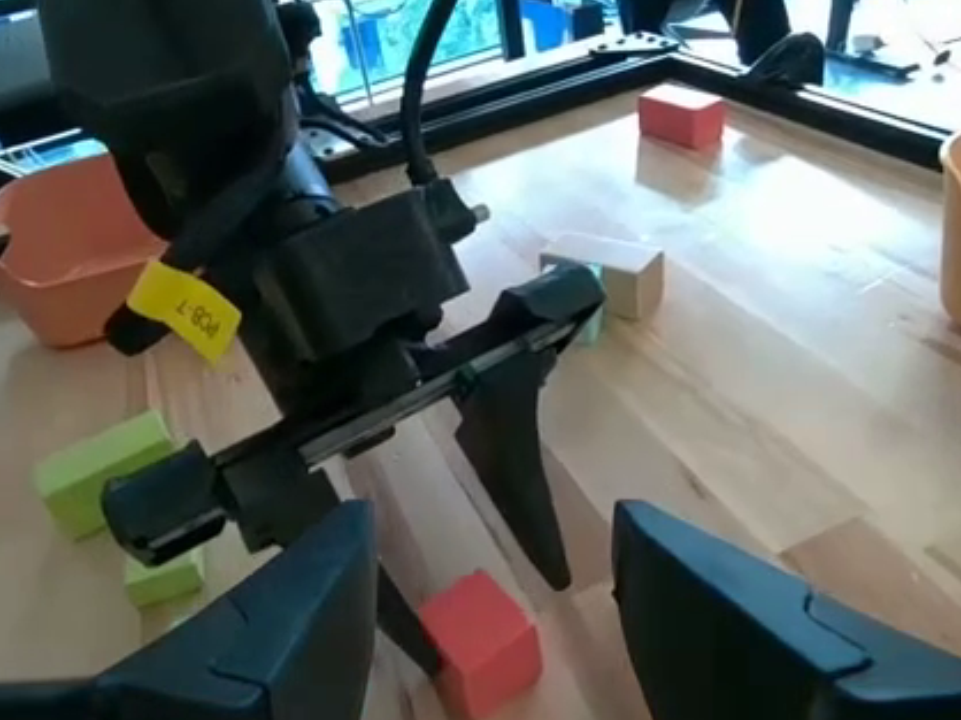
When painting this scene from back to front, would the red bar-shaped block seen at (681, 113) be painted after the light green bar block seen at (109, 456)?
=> No
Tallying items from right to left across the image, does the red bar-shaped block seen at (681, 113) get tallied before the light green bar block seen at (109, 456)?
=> Yes
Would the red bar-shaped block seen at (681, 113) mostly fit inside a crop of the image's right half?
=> Yes
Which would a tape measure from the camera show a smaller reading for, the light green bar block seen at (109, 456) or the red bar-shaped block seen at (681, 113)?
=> The light green bar block
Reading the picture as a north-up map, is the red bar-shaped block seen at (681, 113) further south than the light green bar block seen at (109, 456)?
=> No
